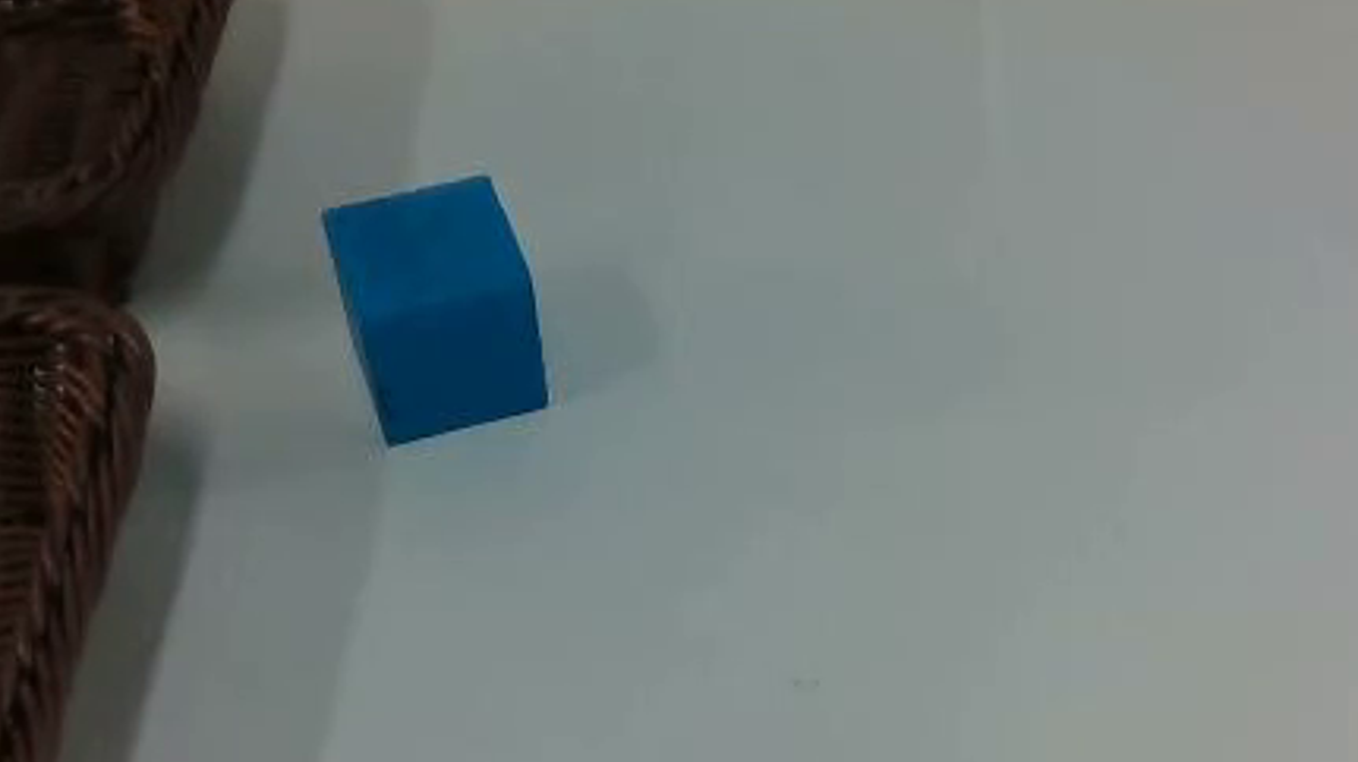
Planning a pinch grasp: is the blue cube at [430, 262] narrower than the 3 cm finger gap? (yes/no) No.
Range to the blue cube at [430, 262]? 20.6 in.
